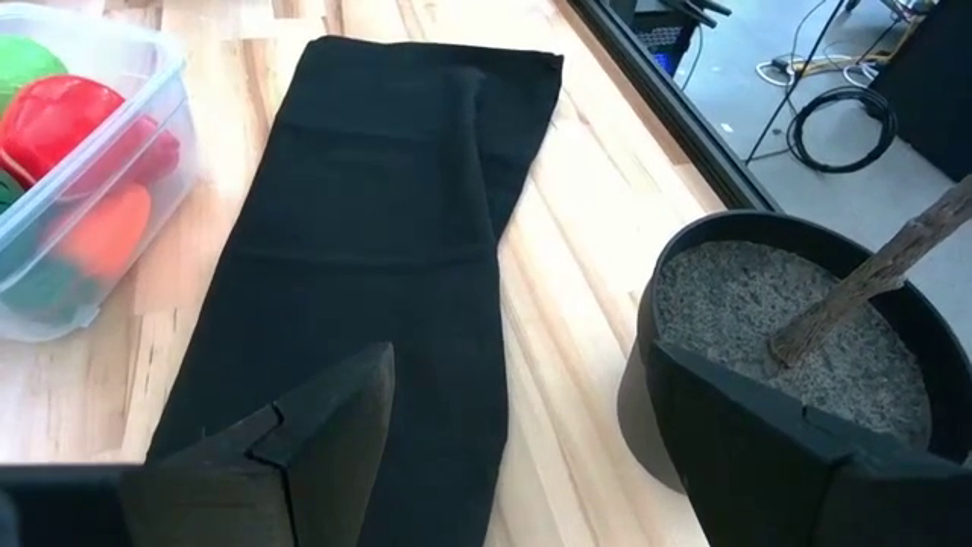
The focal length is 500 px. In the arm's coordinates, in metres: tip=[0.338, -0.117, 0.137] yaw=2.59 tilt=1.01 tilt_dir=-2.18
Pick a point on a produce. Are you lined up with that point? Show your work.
Produce: pixel (61, 122)
Where the gripper would land, going straight down: (477, 509)
Error right in the image ≈ -0.206 m
Error up in the image ≈ 0.148 m
Image right, in the arm's axes = (cos(yaw), sin(yaw)) = (cos(2.59), sin(2.59)) = (-0.852, 0.524)
Image up, in the arm's axes = (-sin(yaw), cos(yaw)) = (-0.524, -0.852)
Move = error right · image right + error up · image up = -0.206 · (-0.852, 0.524) + 0.148 · (-0.524, -0.852) = (0.098, -0.234) m
Goal = tip + move = (0.338, -0.117) + (0.098, -0.234) = (0.436, -0.351) m
Distance to move = √(0.098² + (-0.234)²) = 0.254 m
Lined up (within 0.02 m)? 0.254 ≥ 0.02, so no
